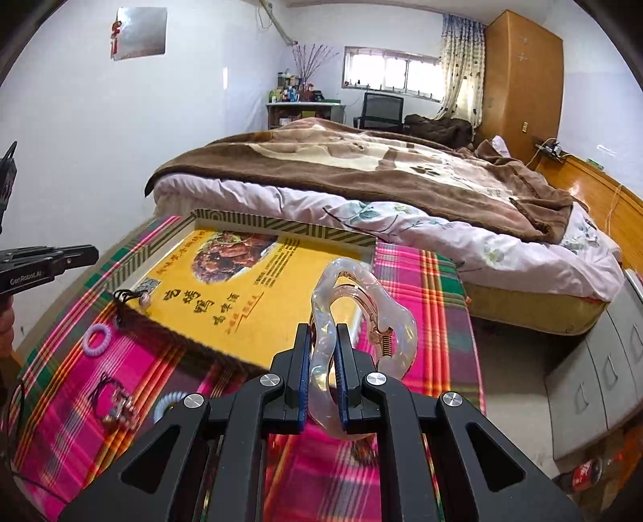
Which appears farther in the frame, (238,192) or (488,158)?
(488,158)

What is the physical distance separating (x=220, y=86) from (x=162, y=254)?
6.348ft

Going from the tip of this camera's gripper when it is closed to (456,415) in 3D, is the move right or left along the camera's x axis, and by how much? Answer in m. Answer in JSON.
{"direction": "right", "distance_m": 0.040}

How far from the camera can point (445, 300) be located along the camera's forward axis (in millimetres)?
297

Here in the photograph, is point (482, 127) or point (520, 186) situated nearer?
point (520, 186)

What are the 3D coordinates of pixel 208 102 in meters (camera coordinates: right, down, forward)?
(-0.862, -1.293, 1.455)

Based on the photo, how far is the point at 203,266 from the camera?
32.9cm

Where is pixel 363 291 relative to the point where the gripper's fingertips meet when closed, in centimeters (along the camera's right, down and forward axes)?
(2.2, -2.5, -0.2)

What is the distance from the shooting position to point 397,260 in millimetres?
361

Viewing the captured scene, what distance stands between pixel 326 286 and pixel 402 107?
109.07 inches

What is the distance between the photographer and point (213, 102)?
1505mm

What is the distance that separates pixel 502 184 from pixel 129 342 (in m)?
1.635

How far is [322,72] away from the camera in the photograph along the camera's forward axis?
7.049ft

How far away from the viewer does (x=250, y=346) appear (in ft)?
0.777

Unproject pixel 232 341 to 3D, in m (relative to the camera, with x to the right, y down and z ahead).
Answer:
(-0.090, 0.075, 0.239)

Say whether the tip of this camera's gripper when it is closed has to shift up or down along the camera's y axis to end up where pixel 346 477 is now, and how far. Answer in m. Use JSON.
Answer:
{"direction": "down", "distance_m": 0.127}

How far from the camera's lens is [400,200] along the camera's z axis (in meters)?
0.651

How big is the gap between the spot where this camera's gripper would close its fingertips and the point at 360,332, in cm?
13.8

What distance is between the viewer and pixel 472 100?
1721mm

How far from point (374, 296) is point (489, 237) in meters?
0.622

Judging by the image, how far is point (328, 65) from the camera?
2082 mm

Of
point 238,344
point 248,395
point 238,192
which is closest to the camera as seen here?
point 248,395

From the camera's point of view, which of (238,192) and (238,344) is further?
(238,192)

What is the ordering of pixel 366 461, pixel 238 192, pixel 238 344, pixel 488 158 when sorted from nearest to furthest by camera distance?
pixel 366 461, pixel 238 344, pixel 238 192, pixel 488 158

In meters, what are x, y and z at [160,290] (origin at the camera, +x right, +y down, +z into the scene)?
(-0.217, 0.028, 0.287)

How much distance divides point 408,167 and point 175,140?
149.5 centimetres

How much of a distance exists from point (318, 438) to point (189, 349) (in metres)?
0.156
